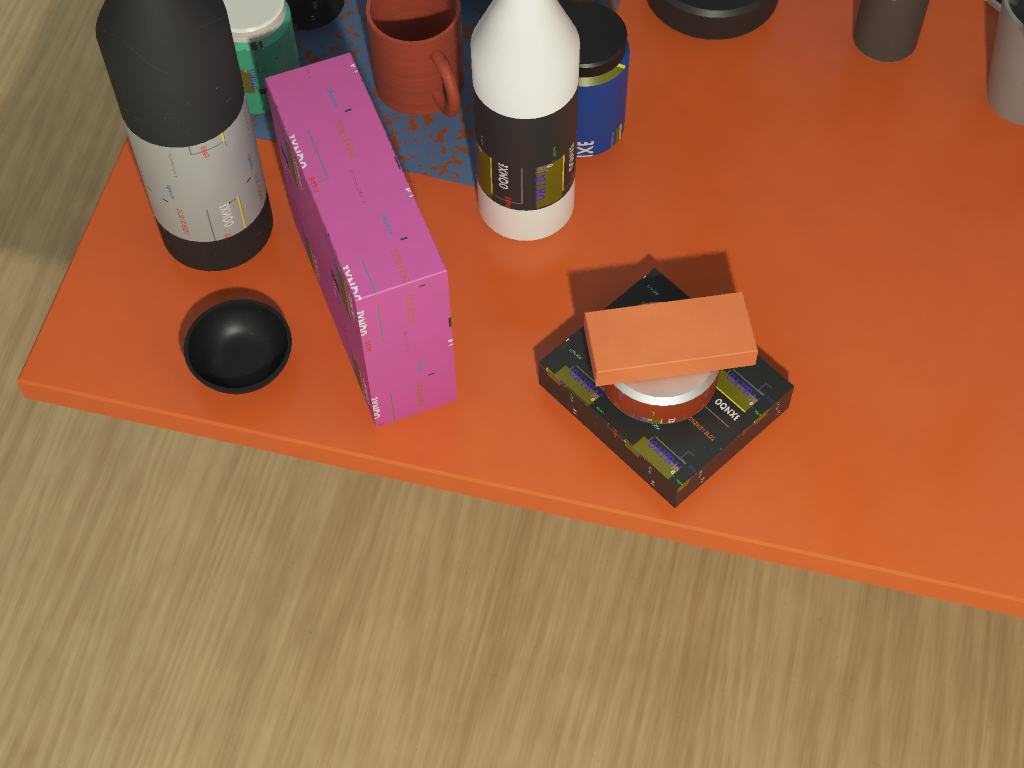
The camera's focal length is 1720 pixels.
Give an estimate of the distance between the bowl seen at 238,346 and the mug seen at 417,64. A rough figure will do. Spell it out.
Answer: Twenty-six centimetres.
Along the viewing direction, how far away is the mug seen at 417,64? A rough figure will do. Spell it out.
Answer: One hundred thirty-four centimetres.
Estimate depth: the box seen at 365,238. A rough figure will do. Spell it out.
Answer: One hundred thirteen centimetres.
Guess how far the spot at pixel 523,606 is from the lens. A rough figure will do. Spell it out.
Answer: One hundred eighty-seven centimetres.
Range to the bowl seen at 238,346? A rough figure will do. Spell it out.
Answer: One hundred twenty-nine centimetres.
